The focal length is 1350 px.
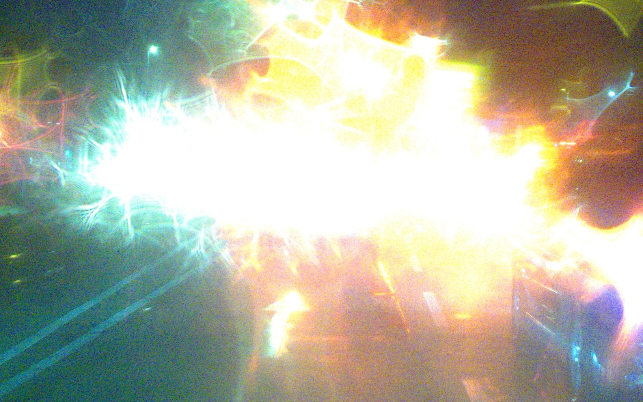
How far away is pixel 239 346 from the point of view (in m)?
10.9

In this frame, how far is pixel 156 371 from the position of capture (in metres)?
9.56

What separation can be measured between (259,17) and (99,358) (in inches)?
1460

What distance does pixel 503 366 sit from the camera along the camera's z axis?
10398 millimetres

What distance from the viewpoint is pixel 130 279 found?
1644cm

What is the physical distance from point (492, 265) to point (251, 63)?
678 inches

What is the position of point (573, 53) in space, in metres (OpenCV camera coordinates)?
(13.33, -7.73, 71.28)

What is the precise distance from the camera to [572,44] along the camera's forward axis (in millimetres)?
72087

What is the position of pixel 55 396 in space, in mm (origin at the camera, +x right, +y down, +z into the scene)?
(-1691, 1234, 8627)

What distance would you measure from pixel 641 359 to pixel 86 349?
5.20 m

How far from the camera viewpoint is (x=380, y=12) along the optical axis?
72788 mm

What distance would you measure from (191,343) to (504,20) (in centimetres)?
6327

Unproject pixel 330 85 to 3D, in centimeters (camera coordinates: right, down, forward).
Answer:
(33, -403, 4728)

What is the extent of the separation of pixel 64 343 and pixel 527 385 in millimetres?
3948

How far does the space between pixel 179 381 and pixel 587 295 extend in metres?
3.27

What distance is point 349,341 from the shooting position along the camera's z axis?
1146 centimetres

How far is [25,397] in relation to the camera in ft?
28.3

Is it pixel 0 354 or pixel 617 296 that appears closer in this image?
pixel 617 296

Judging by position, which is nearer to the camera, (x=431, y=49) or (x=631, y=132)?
(x=631, y=132)

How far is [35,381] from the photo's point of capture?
9.29 meters

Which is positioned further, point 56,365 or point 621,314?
point 56,365

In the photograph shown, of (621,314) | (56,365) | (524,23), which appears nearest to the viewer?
(621,314)

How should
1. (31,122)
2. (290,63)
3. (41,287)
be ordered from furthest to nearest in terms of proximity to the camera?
(290,63), (31,122), (41,287)
